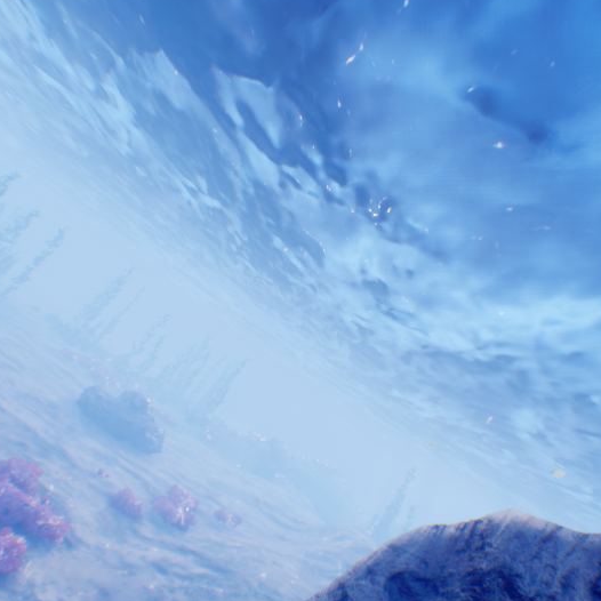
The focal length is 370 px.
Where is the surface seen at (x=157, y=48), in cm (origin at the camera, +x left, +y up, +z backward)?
(462, 817, -1247)

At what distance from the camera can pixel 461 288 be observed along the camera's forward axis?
1251 centimetres

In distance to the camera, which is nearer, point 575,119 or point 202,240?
point 575,119

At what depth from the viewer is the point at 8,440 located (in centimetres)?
1238

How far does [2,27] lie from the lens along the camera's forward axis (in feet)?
62.8

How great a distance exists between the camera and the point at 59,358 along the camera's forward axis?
87.0ft

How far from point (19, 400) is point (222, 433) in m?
20.9

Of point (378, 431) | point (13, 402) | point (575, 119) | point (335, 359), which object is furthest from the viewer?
point (378, 431)

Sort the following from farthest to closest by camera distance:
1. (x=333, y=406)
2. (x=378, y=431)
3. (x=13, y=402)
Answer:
1. (x=333, y=406)
2. (x=378, y=431)
3. (x=13, y=402)

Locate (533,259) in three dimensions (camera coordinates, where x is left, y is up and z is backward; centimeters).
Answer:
(-619, 106, -943)

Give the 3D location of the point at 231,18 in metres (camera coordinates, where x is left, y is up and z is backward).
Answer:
(1.69, 7.01, -9.49)

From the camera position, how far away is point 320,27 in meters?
8.11

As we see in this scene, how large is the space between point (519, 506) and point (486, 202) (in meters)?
43.5

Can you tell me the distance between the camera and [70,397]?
20.3 metres

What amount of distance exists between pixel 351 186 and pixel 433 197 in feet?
9.46

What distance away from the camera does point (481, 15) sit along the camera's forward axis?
6042mm

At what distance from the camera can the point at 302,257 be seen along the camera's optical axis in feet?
62.9

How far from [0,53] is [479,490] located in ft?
202

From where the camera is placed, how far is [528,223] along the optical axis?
8627mm

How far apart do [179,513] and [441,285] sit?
13215mm

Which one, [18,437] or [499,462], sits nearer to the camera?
[18,437]

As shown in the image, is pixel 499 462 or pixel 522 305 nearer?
pixel 522 305

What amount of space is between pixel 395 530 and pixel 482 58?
147 feet
